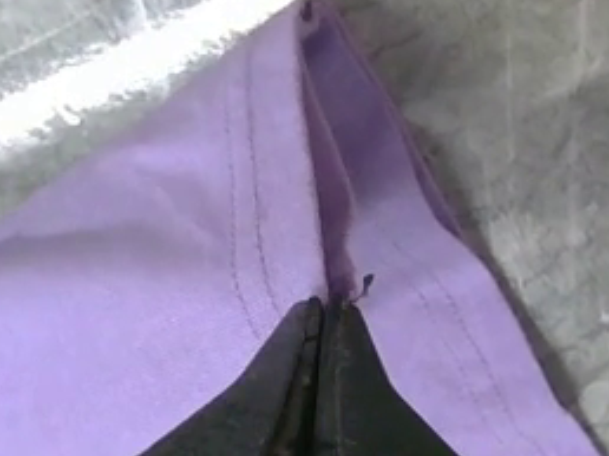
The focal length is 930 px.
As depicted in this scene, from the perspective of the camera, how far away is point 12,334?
0.283m

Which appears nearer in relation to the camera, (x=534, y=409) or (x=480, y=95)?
(x=480, y=95)

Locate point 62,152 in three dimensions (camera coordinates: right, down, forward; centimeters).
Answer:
(-6.6, -2.1, 25.7)

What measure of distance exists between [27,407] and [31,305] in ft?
0.120

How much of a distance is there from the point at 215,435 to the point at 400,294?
0.502 feet

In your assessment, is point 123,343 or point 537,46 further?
point 123,343

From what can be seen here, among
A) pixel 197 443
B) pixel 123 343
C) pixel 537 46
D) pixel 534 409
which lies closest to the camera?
pixel 197 443

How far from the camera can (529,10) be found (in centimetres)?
21.0

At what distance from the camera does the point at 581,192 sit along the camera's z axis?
0.725ft

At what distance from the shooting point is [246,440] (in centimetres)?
9.1

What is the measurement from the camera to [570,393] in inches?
9.42

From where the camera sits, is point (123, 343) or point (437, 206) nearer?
point (437, 206)

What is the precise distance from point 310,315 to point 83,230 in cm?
13.9

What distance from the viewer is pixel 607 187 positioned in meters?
0.219

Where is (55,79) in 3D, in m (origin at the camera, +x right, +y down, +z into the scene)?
(-0.066, -0.040, 0.250)

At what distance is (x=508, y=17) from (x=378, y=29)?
3.1 cm

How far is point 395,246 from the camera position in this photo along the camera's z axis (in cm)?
24.0

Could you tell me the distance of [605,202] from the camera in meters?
0.220

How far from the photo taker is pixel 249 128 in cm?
23.5

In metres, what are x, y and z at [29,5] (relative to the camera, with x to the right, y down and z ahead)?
(-0.071, -0.058, 0.245)

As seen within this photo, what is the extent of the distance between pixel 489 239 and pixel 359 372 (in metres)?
0.127

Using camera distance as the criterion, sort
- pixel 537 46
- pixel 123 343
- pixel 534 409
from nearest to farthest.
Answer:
pixel 537 46 → pixel 534 409 → pixel 123 343

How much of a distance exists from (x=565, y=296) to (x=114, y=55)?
0.430 ft
